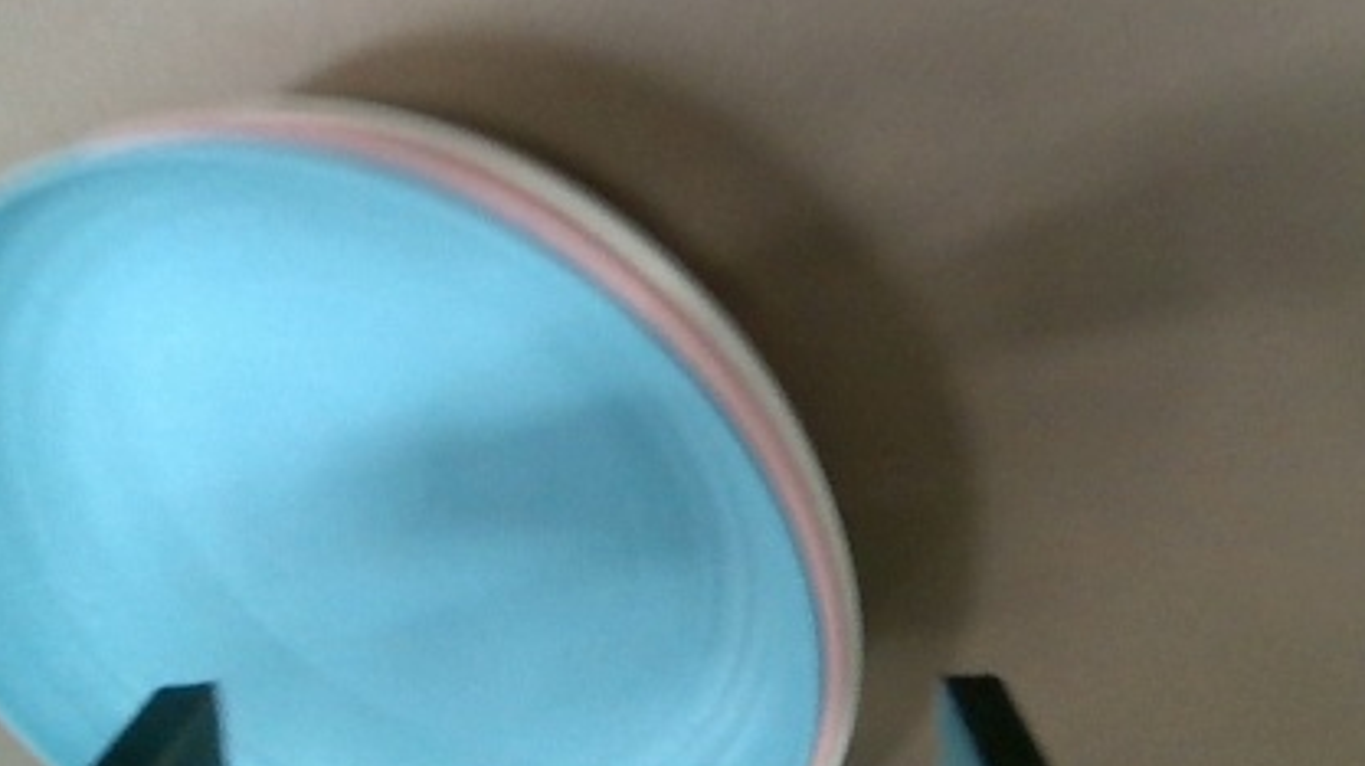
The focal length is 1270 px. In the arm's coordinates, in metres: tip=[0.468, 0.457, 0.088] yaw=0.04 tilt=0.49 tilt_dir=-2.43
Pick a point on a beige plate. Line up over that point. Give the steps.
Beige plate: pixel (806, 515)
Where the gripper would land: (741, 454)
Error right in the picture ≈ 0.014 m
Error up in the picture ≈ -0.004 m
Picture right, in the arm's axes = (cos(yaw), sin(yaw)) = (cos(0.04), sin(0.04)) = (0.999, 0.040)
Picture up, in the arm's axes = (-sin(yaw), cos(yaw)) = (-0.040, 0.999)
Move = error right × picture right + error up × picture up = 0.014 × (0.999, 0.040) + (-0.004) × (-0.040, 0.999) = (0.014, -0.003) m
Target = tip + move = (0.468, 0.457) + (0.014, -0.003) = (0.482, 0.454) m
Distance to move = √(0.014² + (-0.003)²) = 0.014 m
Lined up before moving (within 0.02 m)? 0.014 < 0.02, so yes
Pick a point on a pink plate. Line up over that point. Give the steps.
Pink plate: pixel (767, 430)
Where the gripper would land: (741, 454)
Error right in the picture ≈ 0.006 m
Error up in the picture ≈ 0.010 m
Picture right, in the arm's axes = (cos(yaw), sin(yaw)) = (cos(0.04), sin(0.04)) = (0.999, 0.040)
Picture up, in the arm's axes = (-sin(yaw), cos(yaw)) = (-0.040, 0.999)
Move = error right × picture right + error up × picture up = 0.006 × (0.999, 0.040) + 0.010 × (-0.040, 0.999) = (0.006, 0.010) m
Target = tip + move = (0.468, 0.457) + (0.006, 0.010) = (0.474, 0.467) m
Distance to move = √(0.006² + 0.010²) = 0.012 m
Lined up before moving (within 0.02 m)? 0.012 < 0.02, so yes
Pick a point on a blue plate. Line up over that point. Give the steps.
Blue plate: pixel (351, 528)
Where the gripper would land: (741, 454)
Error right in the picture ≈ -0.085 m
Error up in the picture ≈ -0.039 m
Picture right, in the arm's axes = (cos(yaw), sin(yaw)) = (cos(0.04), sin(0.04)) = (0.999, 0.040)
Picture up, in the arm's axes = (-sin(yaw), cos(yaw)) = (-0.040, 0.999)
Move = error right × picture right + error up × picture up = -0.085 × (0.999, 0.040) + (-0.039) × (-0.040, 0.999) = (-0.083, -0.042) m
Target = tip + move = (0.468, 0.457) + (-0.083, -0.042) = (0.385, 0.415) m
Distance to move = √((-0.083)² + (-0.042)²) = 0.093 m
Lined up before moving (within 0.02 m)? 0.093 ≥ 0.02, so no
